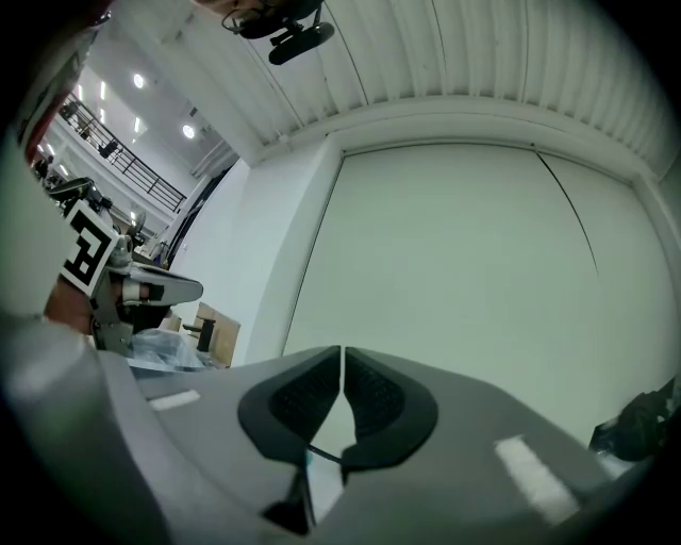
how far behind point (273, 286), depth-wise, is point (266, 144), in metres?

0.86

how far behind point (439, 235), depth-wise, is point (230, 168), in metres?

3.40

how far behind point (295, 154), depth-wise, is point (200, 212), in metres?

0.77

